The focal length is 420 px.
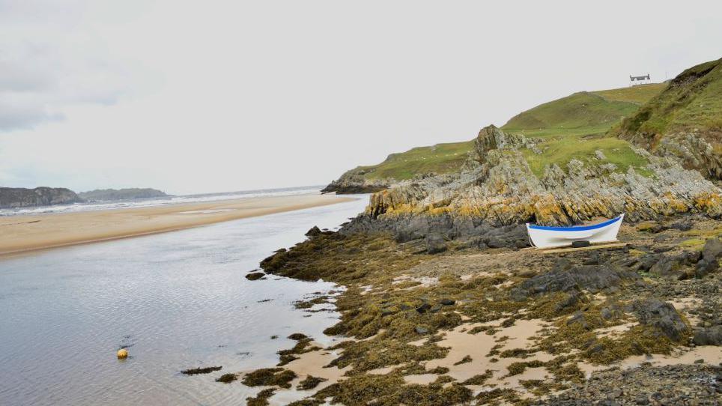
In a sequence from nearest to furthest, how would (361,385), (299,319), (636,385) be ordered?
(636,385) → (361,385) → (299,319)

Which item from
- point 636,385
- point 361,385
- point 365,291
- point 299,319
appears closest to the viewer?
point 636,385

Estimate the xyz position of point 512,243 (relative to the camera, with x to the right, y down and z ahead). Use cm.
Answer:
(1067, 287, 2969)

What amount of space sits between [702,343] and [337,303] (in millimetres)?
15135

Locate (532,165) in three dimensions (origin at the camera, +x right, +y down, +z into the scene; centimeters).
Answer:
(1661, -360, 4094)

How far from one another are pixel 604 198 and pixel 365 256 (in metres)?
20.2

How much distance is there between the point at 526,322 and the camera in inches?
593

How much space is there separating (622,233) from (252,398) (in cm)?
2762

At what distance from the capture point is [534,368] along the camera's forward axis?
37.5ft

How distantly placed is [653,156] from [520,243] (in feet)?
60.2

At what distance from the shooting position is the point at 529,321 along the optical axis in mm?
15094

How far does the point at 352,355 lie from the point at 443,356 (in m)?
3.30

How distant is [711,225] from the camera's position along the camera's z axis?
26.5 metres

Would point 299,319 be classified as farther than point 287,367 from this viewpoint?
Yes

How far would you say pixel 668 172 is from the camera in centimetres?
3559

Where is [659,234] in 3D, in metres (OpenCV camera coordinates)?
(18.71, 1.99, 26.44)

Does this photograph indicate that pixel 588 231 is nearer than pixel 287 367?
No

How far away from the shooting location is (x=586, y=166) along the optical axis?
3828 cm

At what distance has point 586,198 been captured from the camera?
3488cm

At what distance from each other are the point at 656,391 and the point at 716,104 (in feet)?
166

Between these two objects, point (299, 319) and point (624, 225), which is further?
point (624, 225)

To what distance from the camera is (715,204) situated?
30969mm

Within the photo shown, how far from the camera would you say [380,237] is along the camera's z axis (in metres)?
39.9
